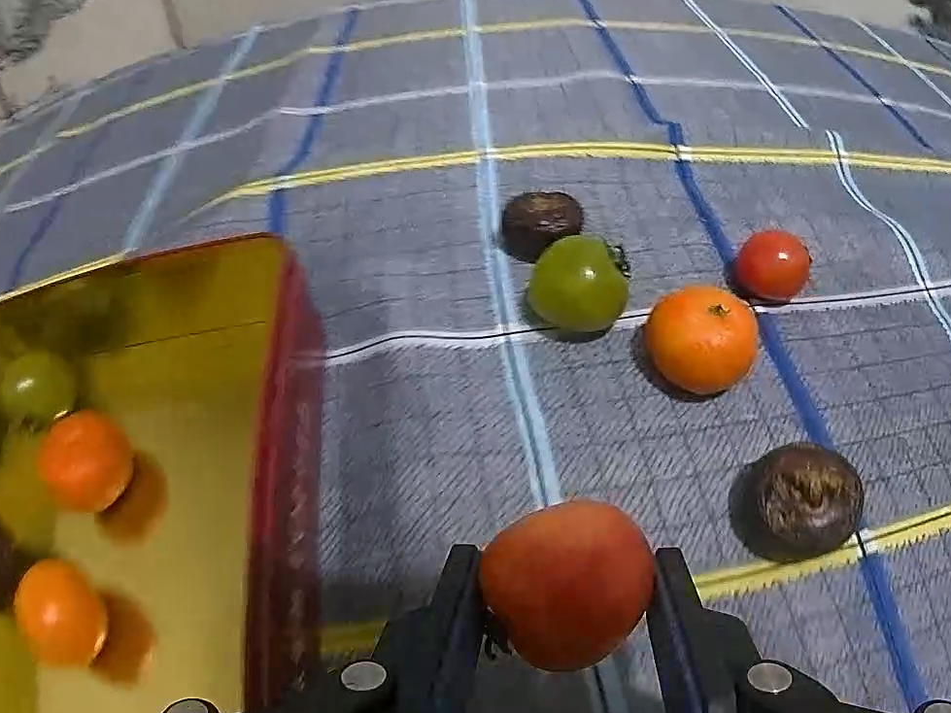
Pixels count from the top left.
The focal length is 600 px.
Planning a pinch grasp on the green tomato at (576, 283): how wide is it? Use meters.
Around 0.037 m
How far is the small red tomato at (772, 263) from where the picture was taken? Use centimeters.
Around 22.8 cm
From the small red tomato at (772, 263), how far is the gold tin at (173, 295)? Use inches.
Around 9.7 in
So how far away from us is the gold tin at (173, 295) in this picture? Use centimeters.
Around 20.3 cm
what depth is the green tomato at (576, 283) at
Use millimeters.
Around 209 mm
